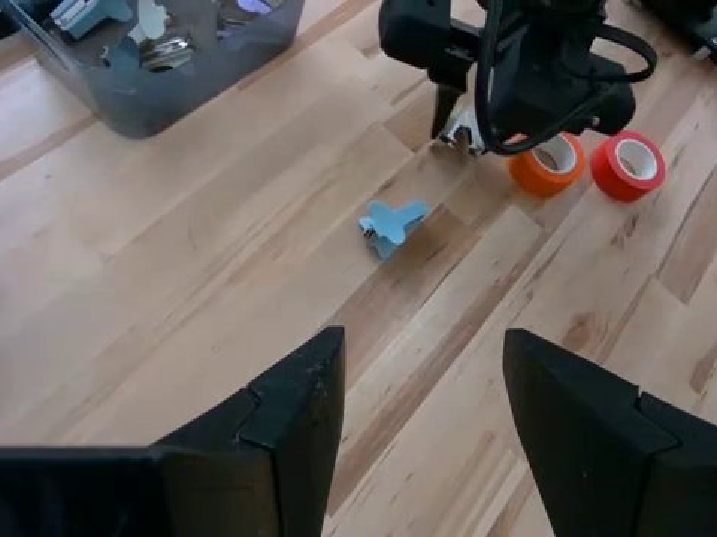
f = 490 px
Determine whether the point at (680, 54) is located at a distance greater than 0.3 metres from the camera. yes
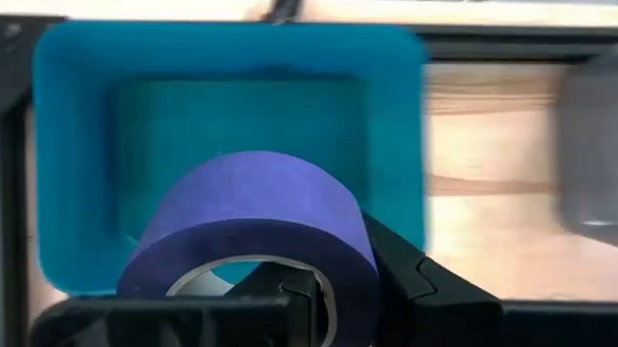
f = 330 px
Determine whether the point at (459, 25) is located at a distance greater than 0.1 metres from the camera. yes
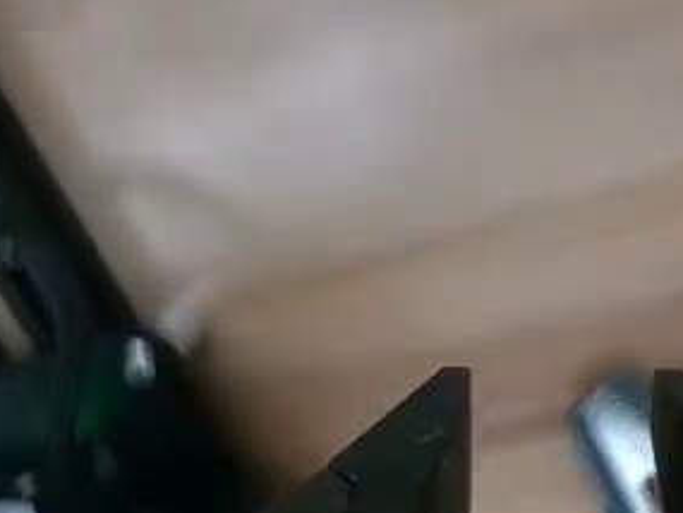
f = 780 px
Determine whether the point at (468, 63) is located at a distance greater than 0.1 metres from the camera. yes
